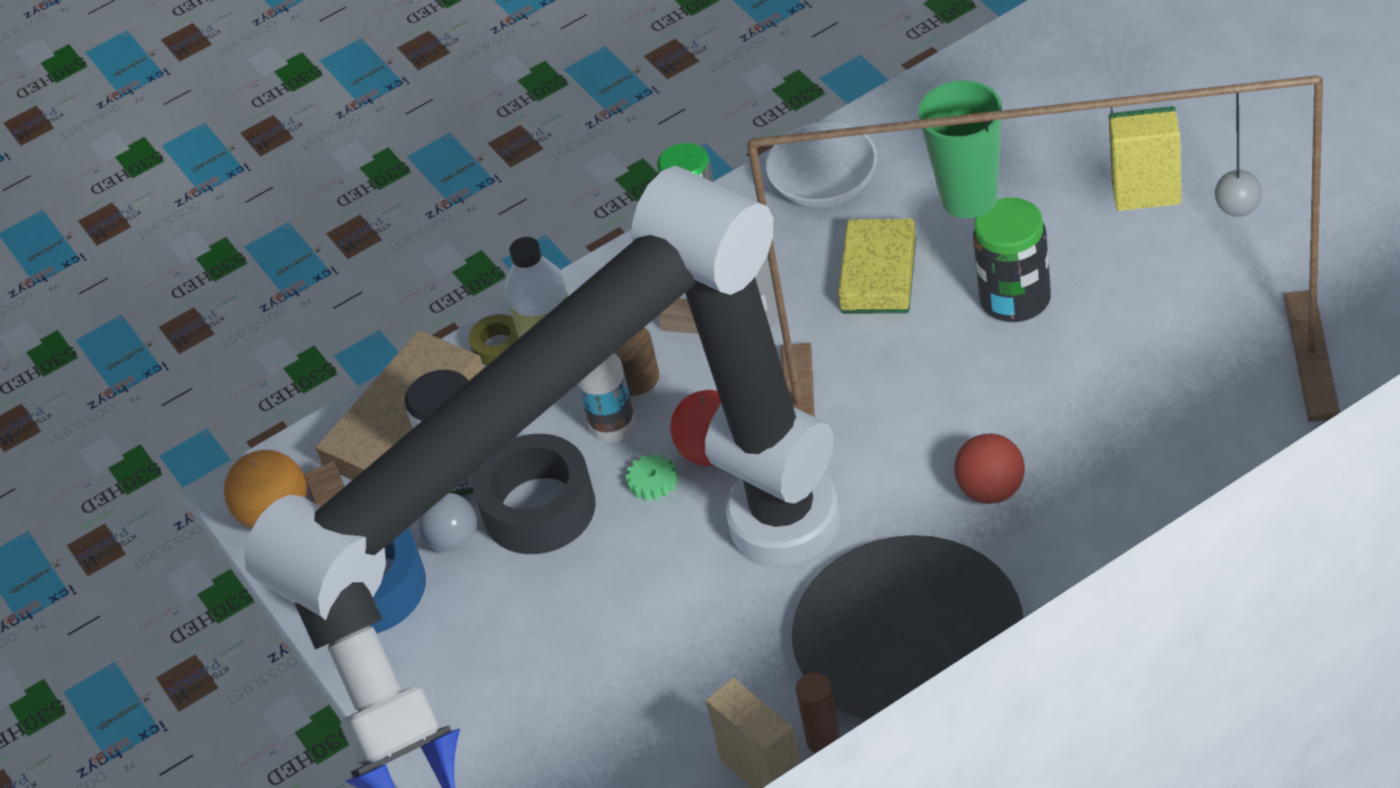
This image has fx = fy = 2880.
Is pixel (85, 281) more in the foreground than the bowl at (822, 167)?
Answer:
No.
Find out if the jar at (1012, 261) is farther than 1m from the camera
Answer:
Yes.
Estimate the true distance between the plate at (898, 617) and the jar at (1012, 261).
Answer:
0.38m.
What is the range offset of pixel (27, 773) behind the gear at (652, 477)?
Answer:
0.98m.
